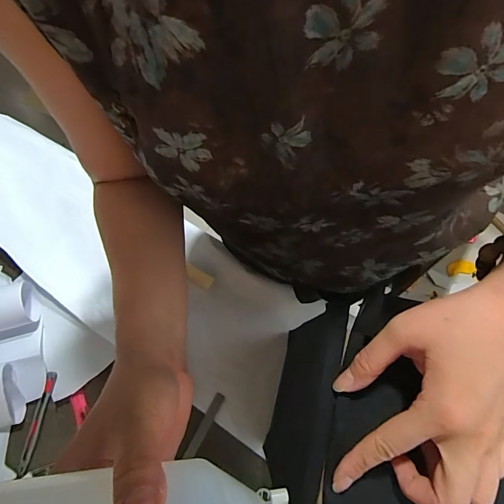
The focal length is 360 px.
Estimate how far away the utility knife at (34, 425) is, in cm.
55.3
